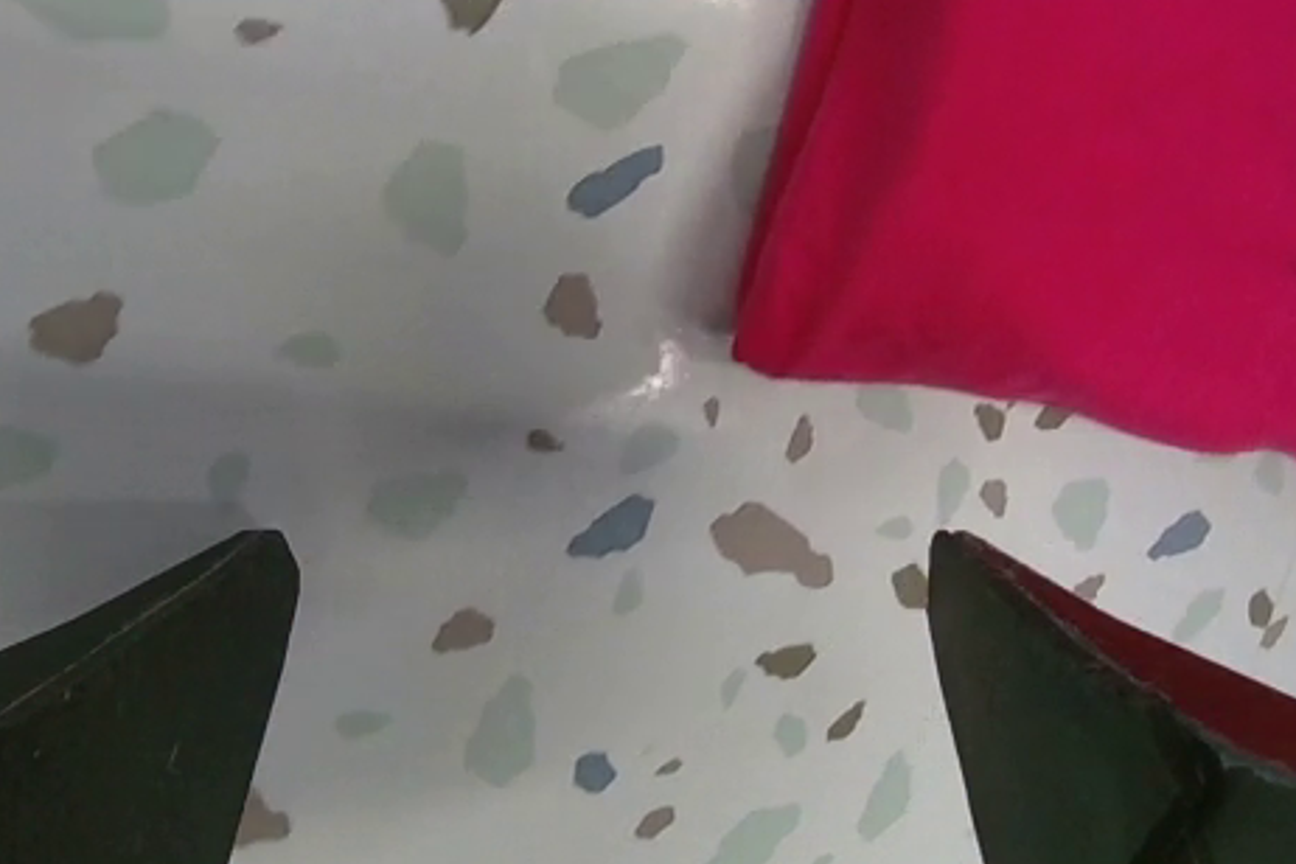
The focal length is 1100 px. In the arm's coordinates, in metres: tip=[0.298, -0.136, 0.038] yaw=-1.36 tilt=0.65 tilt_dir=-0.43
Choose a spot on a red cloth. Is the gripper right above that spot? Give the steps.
Red cloth: pixel (1162, 138)
Where the gripper would land: (538, 473)
Error right in the picture ≈ 0.115 m
Error up in the picture ≈ 0.048 m
Picture right, in the arm's axes = (cos(yaw), sin(yaw)) = (cos(-1.36), sin(-1.36)) = (0.209, -0.978)
Picture up, in the arm's axes = (-sin(yaw), cos(yaw)) = (0.978, 0.209)
Move = error right × picture right + error up × picture up = 0.115 × (0.209, -0.978) + 0.048 × (0.978, 0.209) = (0.071, -0.102) m
Goal = tip + move = (0.298, -0.136) + (0.071, -0.102) = (0.369, -0.238) m
Length of the move = √(0.071² + (-0.102)²) = 0.124 m
Lined up (within 0.02 m)? 0.124 ≥ 0.02, so no
